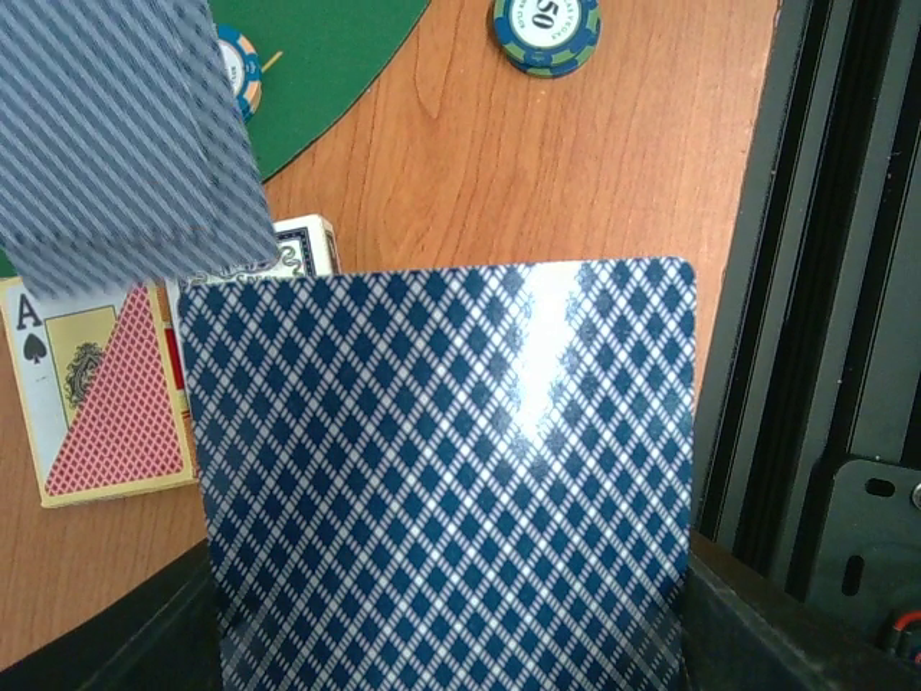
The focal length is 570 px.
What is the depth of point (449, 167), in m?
0.226
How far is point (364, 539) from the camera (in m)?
0.069
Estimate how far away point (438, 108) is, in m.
0.226
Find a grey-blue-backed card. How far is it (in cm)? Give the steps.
Position in the image: (446, 454)
Opposite edges: (202, 474), (690, 474)
Size in pixels = 690 - 202 = 488 px
Actual size ~ 6.2 cm
Distance = focal length * actual size / size in pixels = 570 * 6.2 / 488 = 7.2 cm
